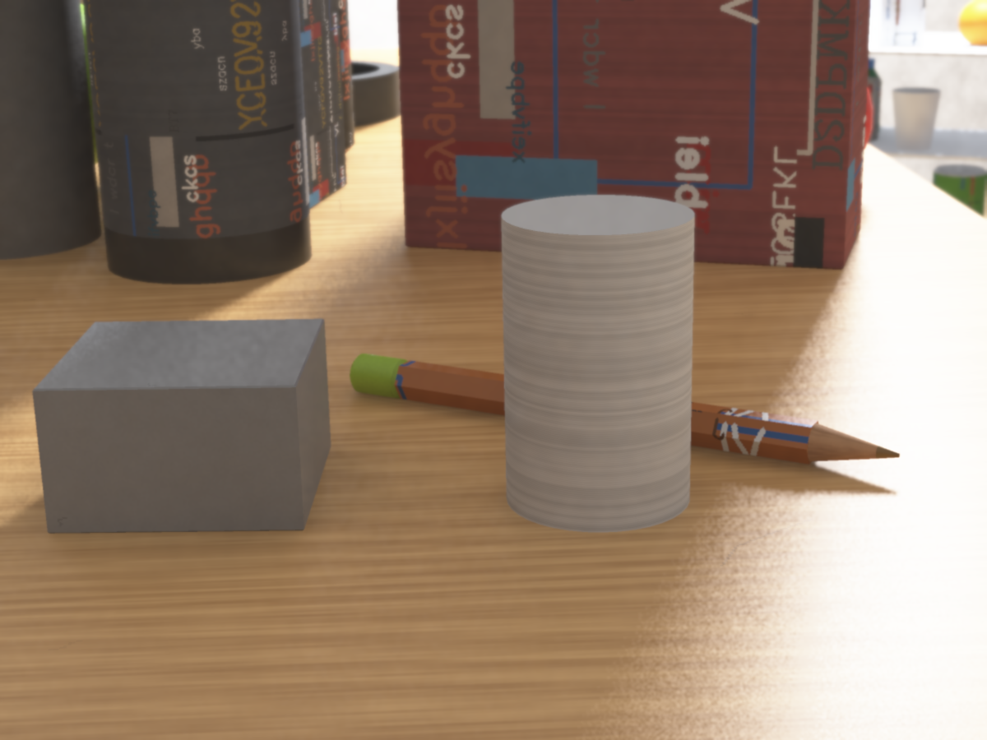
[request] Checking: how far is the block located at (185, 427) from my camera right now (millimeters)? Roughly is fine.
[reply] 328mm
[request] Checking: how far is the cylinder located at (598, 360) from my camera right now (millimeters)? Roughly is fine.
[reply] 320mm
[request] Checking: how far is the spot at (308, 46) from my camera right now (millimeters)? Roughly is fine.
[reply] 627mm
